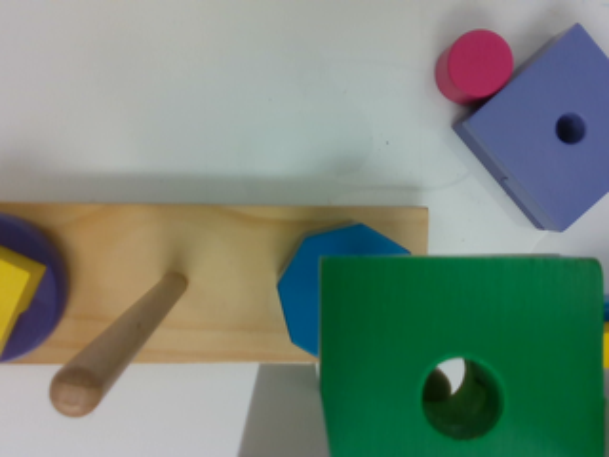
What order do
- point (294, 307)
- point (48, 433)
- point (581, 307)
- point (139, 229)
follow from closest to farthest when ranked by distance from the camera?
point (581, 307)
point (294, 307)
point (139, 229)
point (48, 433)

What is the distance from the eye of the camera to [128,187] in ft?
1.06

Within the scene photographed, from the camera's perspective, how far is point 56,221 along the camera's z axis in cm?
30.4

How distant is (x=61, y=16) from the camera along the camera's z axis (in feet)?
1.03

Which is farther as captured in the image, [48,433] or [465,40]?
[48,433]

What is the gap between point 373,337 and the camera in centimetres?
12.7

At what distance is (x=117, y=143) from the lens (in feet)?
1.05

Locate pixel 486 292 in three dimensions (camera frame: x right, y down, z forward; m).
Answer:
(0.039, 0.014, 0.127)

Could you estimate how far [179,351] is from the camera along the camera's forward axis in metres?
0.31

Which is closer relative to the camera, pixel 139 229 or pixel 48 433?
pixel 139 229

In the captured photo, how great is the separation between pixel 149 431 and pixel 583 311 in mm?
271

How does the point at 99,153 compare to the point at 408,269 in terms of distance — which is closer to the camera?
the point at 408,269

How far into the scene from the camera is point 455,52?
0.30 m

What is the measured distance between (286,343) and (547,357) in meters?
0.20

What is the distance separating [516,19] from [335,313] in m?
0.26

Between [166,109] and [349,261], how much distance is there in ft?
0.73

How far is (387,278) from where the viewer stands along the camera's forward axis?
0.419ft

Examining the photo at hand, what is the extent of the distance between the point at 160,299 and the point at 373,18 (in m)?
0.19

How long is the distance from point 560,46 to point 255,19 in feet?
0.53

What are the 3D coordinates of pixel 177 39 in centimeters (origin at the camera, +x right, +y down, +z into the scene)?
(-6.9, -10.2, 31.8)

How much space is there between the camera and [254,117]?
1.060 feet

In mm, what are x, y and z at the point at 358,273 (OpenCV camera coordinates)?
(12, 10, 128)

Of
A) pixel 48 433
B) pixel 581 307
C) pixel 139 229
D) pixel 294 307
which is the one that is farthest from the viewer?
pixel 48 433
